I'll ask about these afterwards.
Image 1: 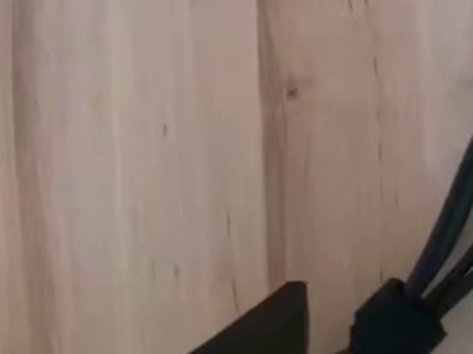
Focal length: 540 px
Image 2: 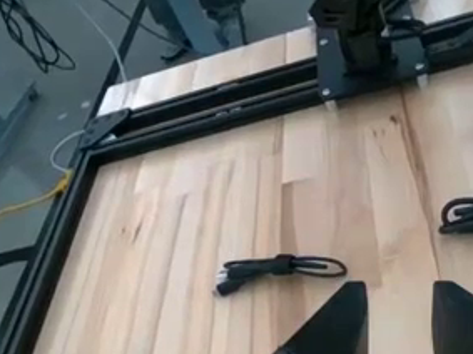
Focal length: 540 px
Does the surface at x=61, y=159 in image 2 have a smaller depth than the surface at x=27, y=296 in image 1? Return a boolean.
false

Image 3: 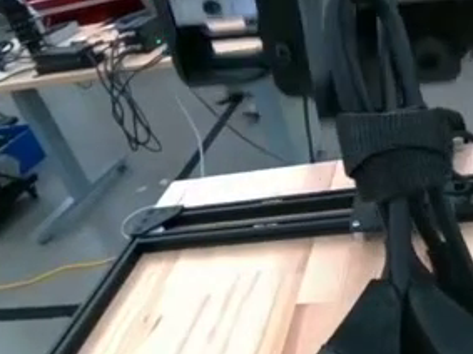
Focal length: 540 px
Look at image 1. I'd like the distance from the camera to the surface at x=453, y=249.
roughly 14.2 cm

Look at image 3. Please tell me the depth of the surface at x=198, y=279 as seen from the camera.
roughly 68.6 cm

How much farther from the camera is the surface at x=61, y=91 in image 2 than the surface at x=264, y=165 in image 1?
290.7 cm

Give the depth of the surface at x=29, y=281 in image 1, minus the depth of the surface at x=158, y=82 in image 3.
-379.5 cm

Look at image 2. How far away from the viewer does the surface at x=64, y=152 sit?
roughly 262.1 cm

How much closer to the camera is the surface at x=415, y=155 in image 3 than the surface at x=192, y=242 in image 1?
5.9 cm

